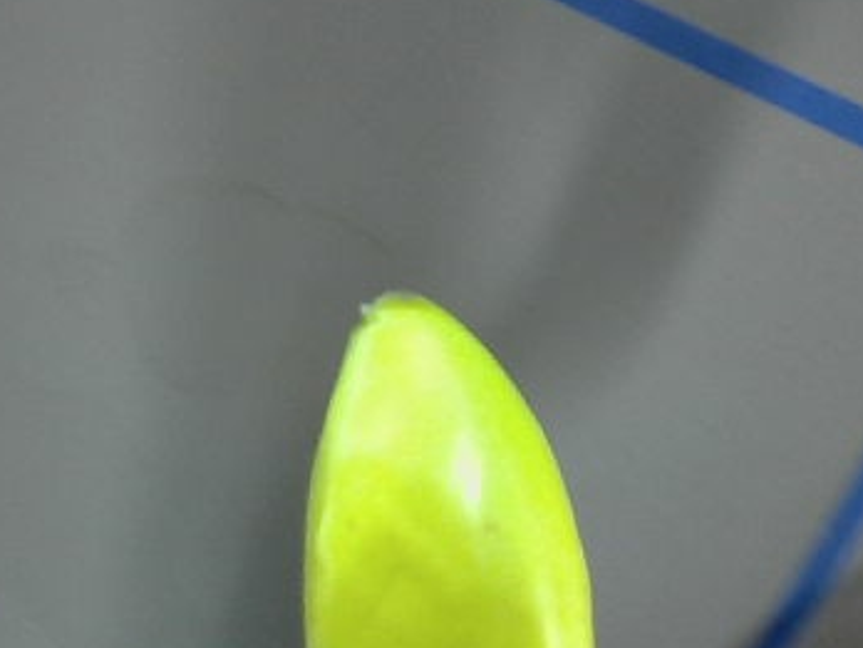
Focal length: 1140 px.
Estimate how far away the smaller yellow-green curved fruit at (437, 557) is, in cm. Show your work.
True size ≈ 3.6 cm
Edge pixels: (309, 562), (581, 552)
Size in pixels = √((581 - 309)² + (562 - 552)²) = 272 px
Depth = focal length · true size / size in pixels = 1140 · 3.6 / 272 = 15.1 cm
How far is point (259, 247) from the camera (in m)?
0.353
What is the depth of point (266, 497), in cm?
36.8
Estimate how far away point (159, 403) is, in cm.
36.8
